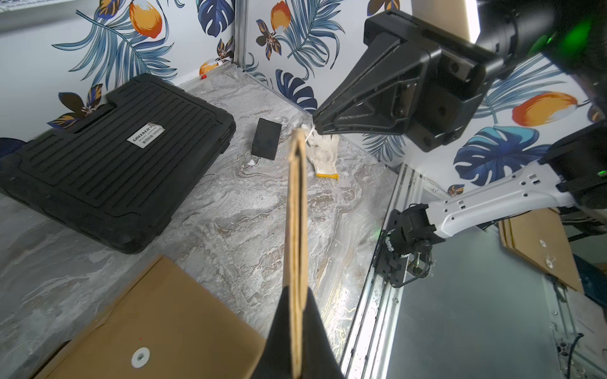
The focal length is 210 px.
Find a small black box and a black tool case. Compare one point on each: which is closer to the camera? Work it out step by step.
Small black box: at (266, 137), depth ≈ 61.0 cm
Black tool case: at (110, 187), depth ≈ 38.4 cm
Comparison: 38.4 < 61.0
Closer to the camera: black tool case
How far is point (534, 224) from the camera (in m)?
0.74
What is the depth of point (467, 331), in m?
0.50
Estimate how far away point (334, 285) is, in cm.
47.9
